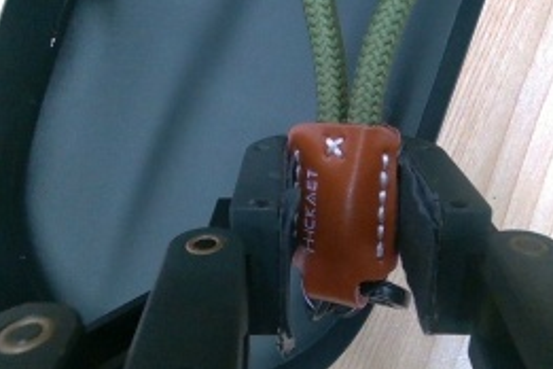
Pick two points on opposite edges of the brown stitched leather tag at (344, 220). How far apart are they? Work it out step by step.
Real size ≈ 3.7 cm
Opposite edges: (344, 124), (344, 304)
Apparent size = 304 − 124 = 180 px
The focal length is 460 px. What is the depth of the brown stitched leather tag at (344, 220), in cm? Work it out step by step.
Depth = focal length × real size ÷ apparent size = 460 × 3.7 ÷ 180 = 9.5 cm
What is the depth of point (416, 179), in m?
0.090
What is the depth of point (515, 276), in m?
0.069
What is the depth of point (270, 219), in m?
0.080
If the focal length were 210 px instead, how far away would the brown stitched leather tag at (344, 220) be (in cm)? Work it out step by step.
Depth = focal length × real size ÷ apparent size = 210 × 3.7 ÷ 180 = 4.3 cm
